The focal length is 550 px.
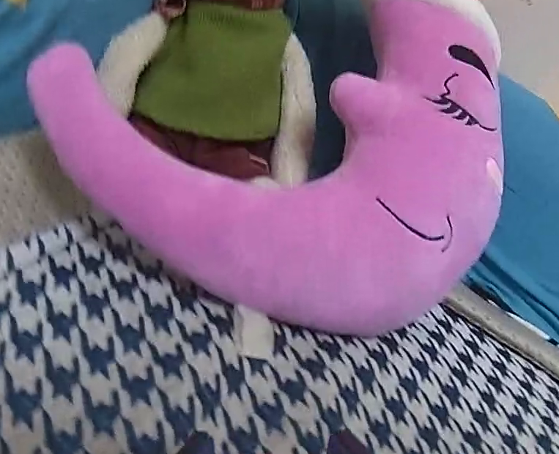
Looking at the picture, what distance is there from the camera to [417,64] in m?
0.341

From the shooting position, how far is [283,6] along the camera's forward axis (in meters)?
0.370

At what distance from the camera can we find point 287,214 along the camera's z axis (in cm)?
26.9

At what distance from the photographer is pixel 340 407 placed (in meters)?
0.254

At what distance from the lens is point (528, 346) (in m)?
0.375

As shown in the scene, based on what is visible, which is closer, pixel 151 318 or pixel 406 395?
pixel 151 318

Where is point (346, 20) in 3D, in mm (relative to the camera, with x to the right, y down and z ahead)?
(60, -189, 466)

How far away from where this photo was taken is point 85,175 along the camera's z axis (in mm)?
245

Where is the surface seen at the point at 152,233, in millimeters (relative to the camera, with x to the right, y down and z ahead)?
(-59, 2, 250)

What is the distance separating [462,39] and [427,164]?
11.5 centimetres

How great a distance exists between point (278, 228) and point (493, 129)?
0.178 metres

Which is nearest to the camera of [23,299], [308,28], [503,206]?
[23,299]

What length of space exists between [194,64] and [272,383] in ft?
0.724

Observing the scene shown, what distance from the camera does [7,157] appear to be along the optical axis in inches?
11.28

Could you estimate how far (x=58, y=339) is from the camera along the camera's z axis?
0.218 m

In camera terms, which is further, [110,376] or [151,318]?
[151,318]

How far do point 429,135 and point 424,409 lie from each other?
0.527 feet

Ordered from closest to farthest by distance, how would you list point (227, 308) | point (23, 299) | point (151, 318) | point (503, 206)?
1. point (23, 299)
2. point (151, 318)
3. point (227, 308)
4. point (503, 206)

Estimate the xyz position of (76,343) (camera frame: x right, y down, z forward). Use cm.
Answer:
(-8.9, 4.9, 22.1)

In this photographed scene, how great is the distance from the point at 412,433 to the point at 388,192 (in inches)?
5.15

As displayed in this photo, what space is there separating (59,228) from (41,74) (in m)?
0.085

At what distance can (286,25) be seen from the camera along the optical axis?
366 mm

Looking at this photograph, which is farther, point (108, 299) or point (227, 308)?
point (227, 308)
